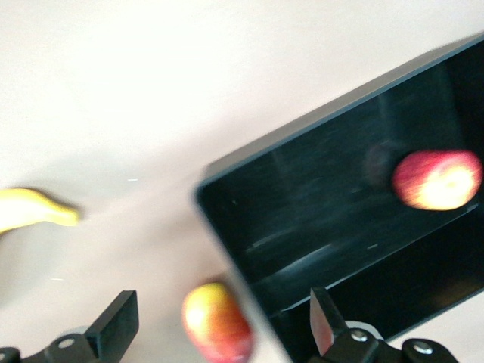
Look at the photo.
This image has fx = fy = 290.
To get the yellow banana farther from the gripper, should someone slide it right or left in the camera image?
left
Would the yellow banana sit on the right once the photo is rotated through 180 degrees?
yes
